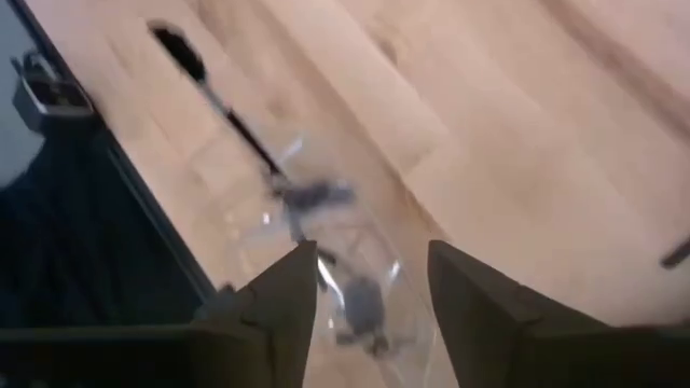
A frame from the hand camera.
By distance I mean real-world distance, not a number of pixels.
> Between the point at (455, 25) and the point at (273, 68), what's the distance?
That's roughly 13.9 cm.
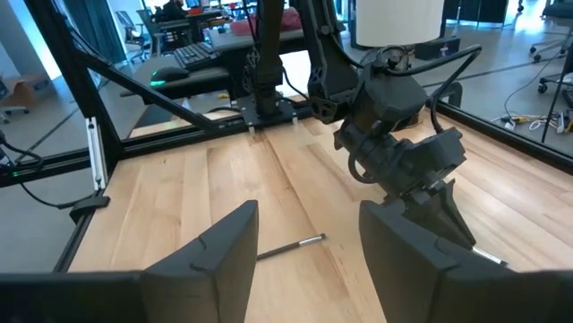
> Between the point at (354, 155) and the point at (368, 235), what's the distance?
That's roughly 27.6 cm.
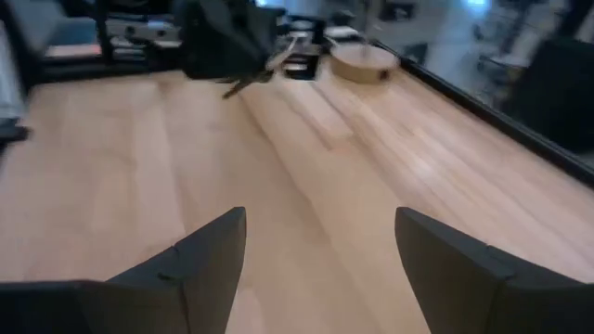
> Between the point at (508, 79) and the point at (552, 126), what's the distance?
That's roughly 82.3 cm.
